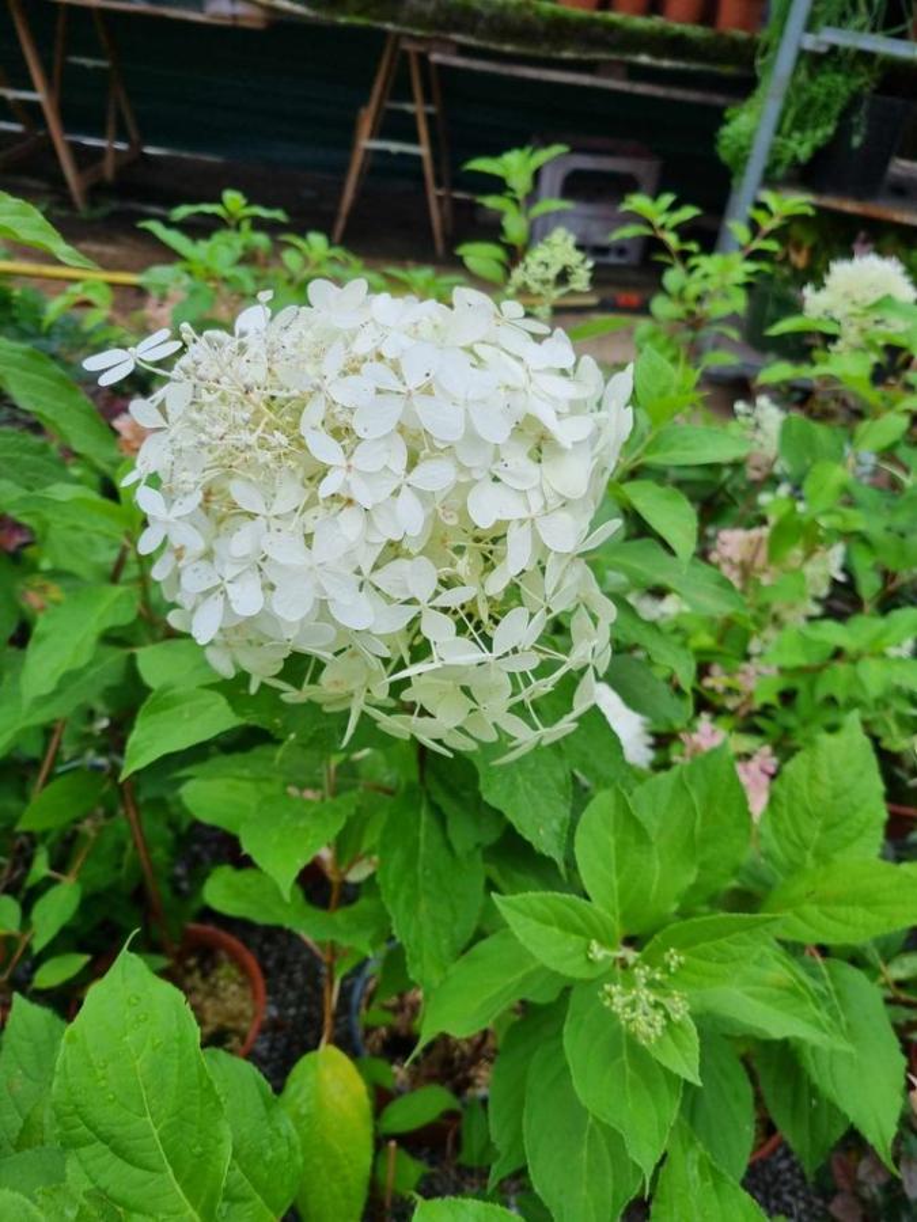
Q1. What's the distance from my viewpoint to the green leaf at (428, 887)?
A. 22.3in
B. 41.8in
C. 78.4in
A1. A

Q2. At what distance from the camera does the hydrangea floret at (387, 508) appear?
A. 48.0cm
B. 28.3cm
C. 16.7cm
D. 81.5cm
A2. A

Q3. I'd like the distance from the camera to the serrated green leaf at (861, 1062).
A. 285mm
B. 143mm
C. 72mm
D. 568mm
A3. D

